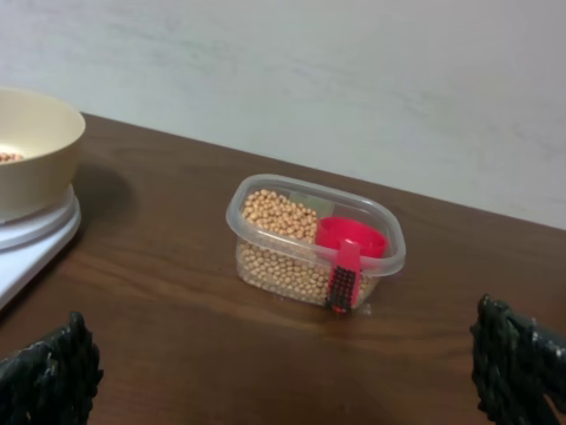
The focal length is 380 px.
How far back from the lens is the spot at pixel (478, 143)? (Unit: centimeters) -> 57.8
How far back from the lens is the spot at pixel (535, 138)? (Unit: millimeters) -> 569
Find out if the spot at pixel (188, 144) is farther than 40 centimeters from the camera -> Yes
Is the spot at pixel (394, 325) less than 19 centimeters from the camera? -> No
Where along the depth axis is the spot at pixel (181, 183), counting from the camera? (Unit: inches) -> 19.1
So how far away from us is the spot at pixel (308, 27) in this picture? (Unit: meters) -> 0.519
